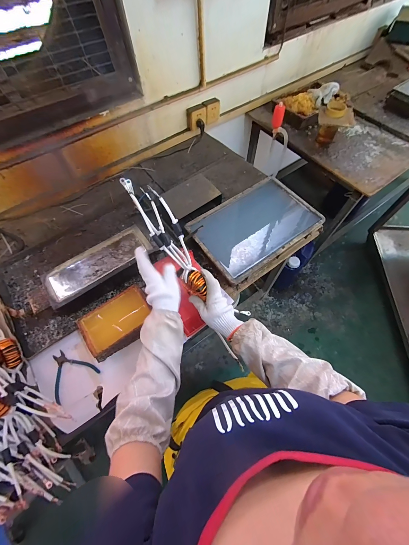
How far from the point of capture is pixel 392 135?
3.757 ft

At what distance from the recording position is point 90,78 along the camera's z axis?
0.78m

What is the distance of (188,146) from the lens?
1.13 metres

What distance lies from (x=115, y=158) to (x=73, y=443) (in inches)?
55.33

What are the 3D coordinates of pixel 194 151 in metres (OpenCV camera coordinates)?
(-0.050, -0.612, 1.112)

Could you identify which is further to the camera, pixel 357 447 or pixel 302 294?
pixel 302 294

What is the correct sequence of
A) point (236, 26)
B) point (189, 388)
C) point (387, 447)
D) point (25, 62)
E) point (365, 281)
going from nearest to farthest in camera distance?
point (387, 447) < point (25, 62) < point (236, 26) < point (189, 388) < point (365, 281)

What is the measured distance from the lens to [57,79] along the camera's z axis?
73.9 centimetres

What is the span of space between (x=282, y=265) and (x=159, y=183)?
79.3 centimetres

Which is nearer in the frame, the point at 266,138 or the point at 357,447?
the point at 357,447

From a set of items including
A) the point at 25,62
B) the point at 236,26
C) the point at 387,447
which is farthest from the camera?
the point at 236,26

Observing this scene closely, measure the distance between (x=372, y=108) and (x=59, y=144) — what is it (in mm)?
1631

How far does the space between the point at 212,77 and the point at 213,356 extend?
1473mm

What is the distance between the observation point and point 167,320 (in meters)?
0.43

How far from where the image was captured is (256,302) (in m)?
1.54

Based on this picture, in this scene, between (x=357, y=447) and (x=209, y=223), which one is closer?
(x=357, y=447)

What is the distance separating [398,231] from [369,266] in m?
0.38

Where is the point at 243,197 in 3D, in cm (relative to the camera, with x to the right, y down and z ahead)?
(15.4, -29.2, 86.4)

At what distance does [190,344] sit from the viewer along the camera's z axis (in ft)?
4.27

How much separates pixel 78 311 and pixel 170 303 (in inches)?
17.24

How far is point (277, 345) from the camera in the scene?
47.6cm

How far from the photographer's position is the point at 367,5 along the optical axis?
1294 millimetres

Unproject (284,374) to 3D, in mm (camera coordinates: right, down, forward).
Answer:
(154, 197, 426)
